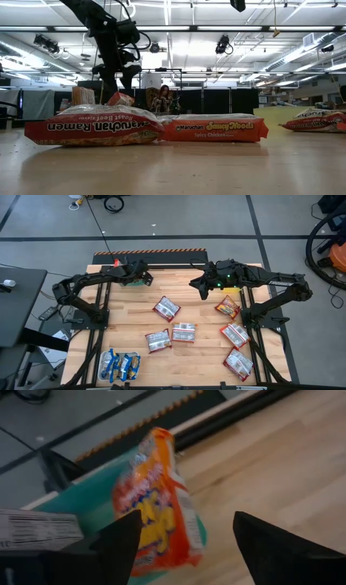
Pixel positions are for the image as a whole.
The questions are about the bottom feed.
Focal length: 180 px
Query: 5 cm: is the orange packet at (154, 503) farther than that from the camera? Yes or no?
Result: yes
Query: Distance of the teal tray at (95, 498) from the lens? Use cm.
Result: 20.7 cm
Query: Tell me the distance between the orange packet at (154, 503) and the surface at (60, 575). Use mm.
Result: 92 mm
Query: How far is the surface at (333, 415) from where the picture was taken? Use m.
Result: 0.229 m
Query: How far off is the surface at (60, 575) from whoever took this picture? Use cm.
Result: 3.9 cm
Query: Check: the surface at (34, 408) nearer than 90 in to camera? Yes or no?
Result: yes
